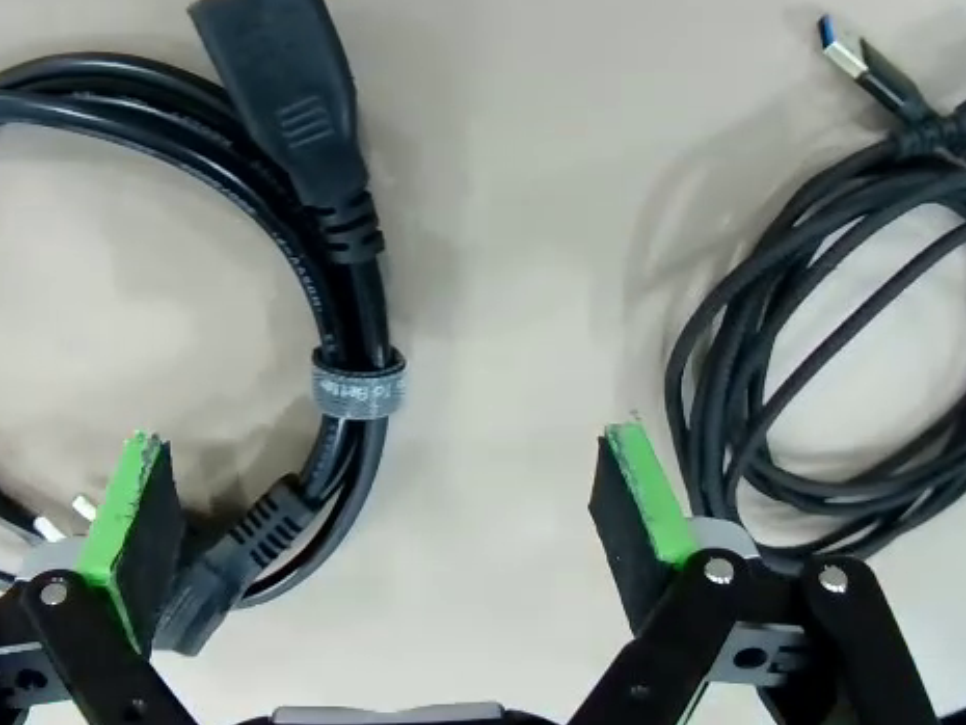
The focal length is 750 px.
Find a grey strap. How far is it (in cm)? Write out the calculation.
Pixel: (343, 393)
Edge pixels: (314, 384), (404, 384)
Apparent span = 404 - 314 = 90 px
True span ≈ 2.0 cm
Depth = focal length × true span / apparent span = 750 × 2.0 / 90 = 16.7 cm
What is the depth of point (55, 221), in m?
0.162
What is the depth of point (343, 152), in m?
0.136
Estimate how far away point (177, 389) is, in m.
0.178
